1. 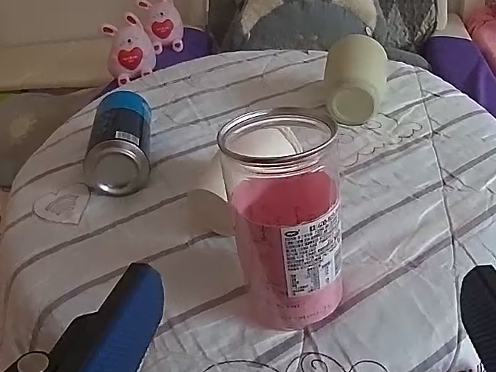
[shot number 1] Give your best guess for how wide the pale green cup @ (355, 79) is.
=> 69 millimetres
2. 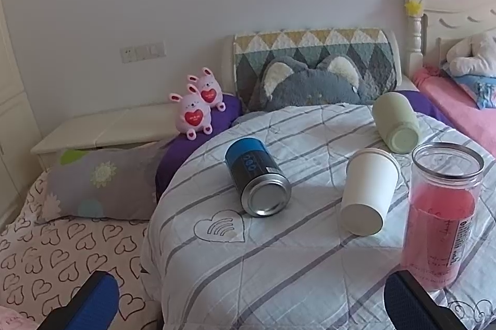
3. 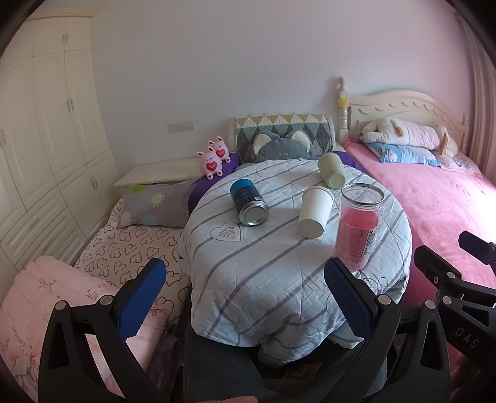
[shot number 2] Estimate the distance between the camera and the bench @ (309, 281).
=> 309 millimetres
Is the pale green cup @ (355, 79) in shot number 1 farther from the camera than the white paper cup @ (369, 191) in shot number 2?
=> yes
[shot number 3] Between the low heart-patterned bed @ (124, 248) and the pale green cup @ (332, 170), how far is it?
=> 1159 millimetres
